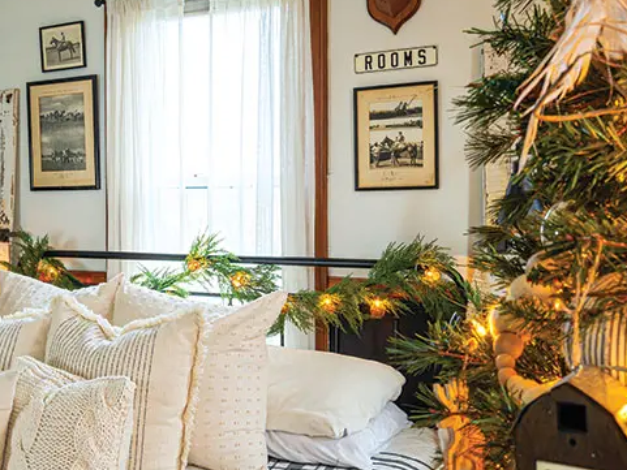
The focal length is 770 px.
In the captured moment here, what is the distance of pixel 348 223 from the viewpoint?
9.86ft

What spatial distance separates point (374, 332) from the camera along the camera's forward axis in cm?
284

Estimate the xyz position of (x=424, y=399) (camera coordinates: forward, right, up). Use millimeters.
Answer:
(907, 128, -192)

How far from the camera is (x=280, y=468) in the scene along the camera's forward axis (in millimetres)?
2197

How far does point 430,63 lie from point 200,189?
1064 millimetres

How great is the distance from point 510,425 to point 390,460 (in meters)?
1.58

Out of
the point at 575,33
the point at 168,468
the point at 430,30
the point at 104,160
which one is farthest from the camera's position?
the point at 104,160

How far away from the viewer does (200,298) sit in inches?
125

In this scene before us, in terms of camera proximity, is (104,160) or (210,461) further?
(104,160)

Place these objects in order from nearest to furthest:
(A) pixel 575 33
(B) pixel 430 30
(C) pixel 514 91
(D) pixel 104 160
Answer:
1. (A) pixel 575 33
2. (C) pixel 514 91
3. (B) pixel 430 30
4. (D) pixel 104 160

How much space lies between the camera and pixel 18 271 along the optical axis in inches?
135

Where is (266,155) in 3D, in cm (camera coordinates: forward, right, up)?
(307, -19, 32)

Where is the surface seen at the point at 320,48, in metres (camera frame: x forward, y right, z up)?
(3.02, 0.02, 0.72)

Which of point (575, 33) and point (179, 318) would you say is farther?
point (179, 318)

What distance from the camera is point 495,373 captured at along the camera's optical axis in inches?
34.2

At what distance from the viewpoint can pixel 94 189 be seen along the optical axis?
349cm

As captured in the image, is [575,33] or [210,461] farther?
[210,461]

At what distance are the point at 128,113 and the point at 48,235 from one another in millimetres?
740

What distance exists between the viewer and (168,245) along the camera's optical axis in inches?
129

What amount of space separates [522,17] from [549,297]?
2023mm

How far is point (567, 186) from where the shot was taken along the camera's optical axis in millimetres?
789

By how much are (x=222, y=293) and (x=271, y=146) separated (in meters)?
0.62

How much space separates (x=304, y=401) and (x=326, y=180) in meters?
1.03
